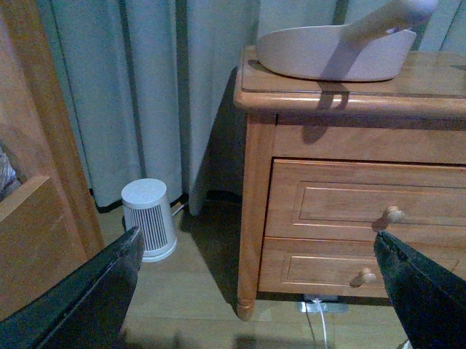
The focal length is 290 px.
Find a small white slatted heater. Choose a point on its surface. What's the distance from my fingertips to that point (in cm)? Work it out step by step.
Where the fingertips would meet: pixel (258, 239), depth ≈ 10.2 cm
Small white slatted heater: pixel (148, 217), depth ≈ 71.9 cm
Forward = object depth − fingertip depth = 71.9 − 10.2 = 61.7 cm
Right of the fingertips ≈ -21.7 cm
Down from the fingertips ≈ 7.7 cm
Distance = √(forward² + right² + down²) = √(61.7² + (-21.7)² + 7.7²) = 65.9 cm
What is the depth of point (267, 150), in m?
0.390
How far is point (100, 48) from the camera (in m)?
0.680
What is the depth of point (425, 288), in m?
0.077
